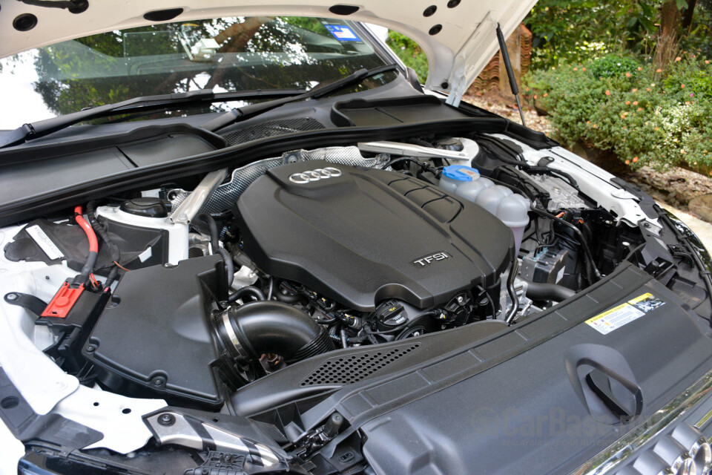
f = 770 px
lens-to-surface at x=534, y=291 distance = 5.9ft
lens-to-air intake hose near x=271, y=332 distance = 4.9ft
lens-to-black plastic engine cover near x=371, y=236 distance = 5.4ft
